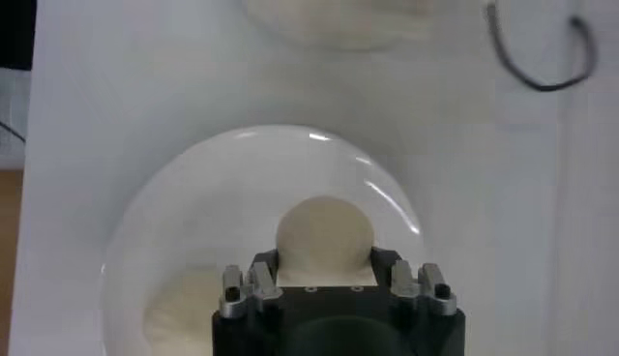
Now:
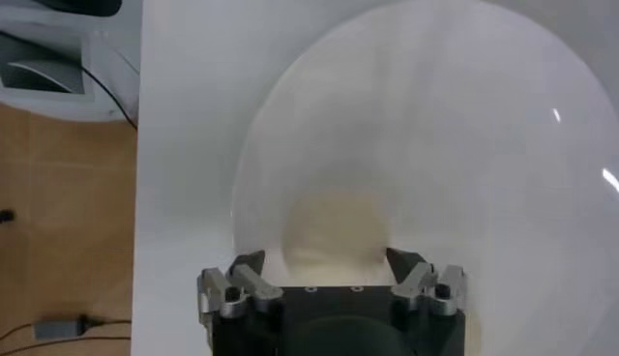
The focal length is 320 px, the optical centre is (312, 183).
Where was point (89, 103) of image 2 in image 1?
[5, 152]
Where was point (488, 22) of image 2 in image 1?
[311, 141]
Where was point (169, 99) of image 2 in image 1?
[50, 201]
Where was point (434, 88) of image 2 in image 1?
[275, 188]
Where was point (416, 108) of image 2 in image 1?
[261, 203]
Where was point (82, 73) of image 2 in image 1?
out of view
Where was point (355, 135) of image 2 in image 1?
[211, 226]
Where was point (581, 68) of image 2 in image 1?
[382, 173]
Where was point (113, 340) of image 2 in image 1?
out of view
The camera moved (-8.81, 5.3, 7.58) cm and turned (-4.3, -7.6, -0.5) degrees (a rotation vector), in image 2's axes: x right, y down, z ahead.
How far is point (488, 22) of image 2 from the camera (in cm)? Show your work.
Match in image 1: (311, 141)
Lens distortion: small
With the camera's turn undone = (311, 141) rotated by (4.3, 7.6, 0.5) degrees = (354, 116)
Parallax in x = 354 - 488 = -134 px
Pixels from centre = 354 - 312 = 42 px
Depth = (focal length * move right - pixels from centre * move ahead) / parallax = (320 * (-8.81) - 42 * 7.58) / (-134) = (-2819.2 - 318.36) / (-134) = -3137.56 / (-134) = 23.4 cm
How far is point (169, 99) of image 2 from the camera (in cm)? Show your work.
Match in image 1: (50, 201)
Lens distortion: small
With the camera's turn undone = (50, 201) rotated by (4.3, 7.6, 0.5) degrees = (114, 174)
Parallax in y = 174 - 99 = 75 px
Pixels from centre = 174 - 183 = -9 px
Depth = (focal length * move down - pixels from centre * move ahead) / parallax = (320 * 5.3 - (-9) * 7.58) / 75 = (1696 - (-68.22)) / 75 = 1764.22 / 75 = 23.5 cm
